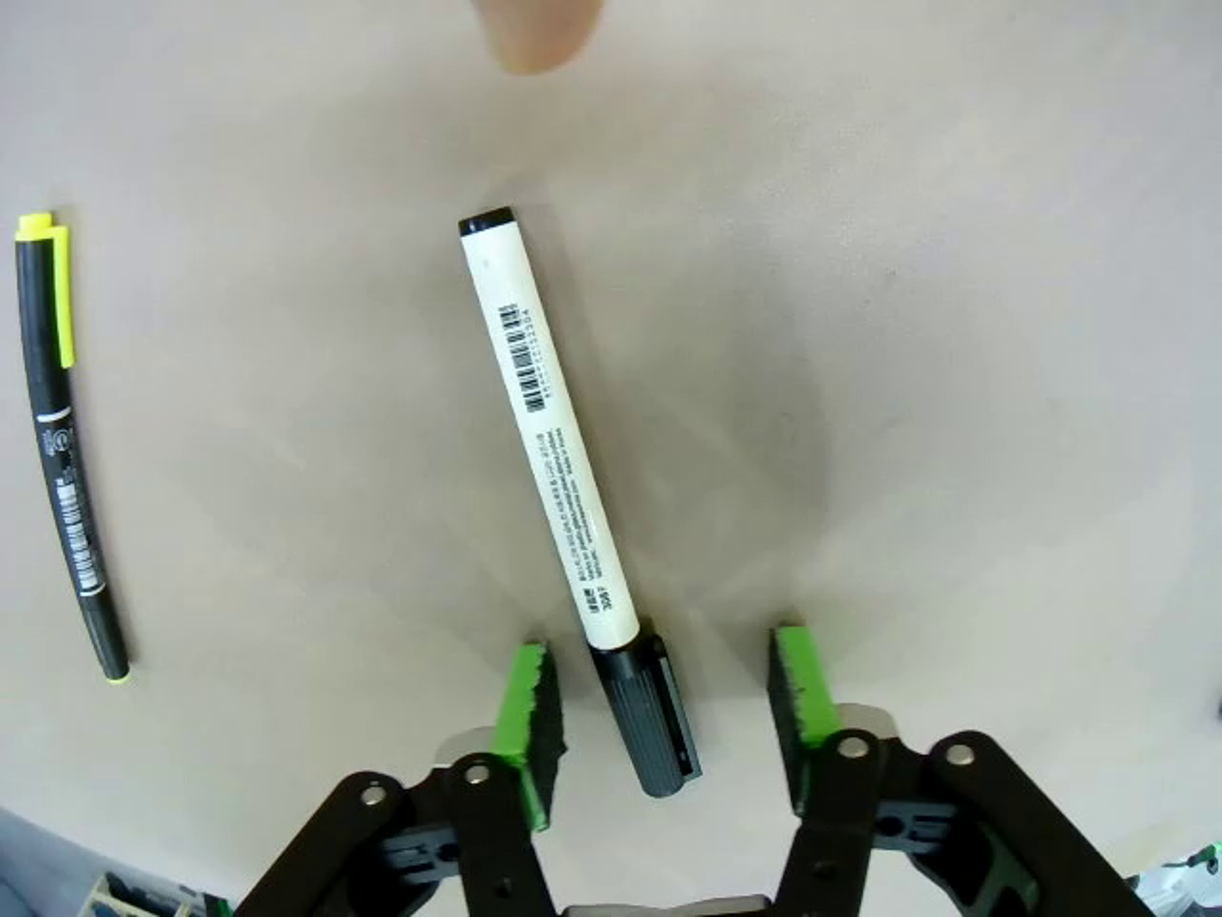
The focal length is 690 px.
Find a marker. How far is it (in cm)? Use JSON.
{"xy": [631, 654], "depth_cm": 14.1}
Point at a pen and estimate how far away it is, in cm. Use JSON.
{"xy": [44, 304], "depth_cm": 11.6}
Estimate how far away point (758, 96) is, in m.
0.10
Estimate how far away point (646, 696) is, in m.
0.15
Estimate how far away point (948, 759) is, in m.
0.09
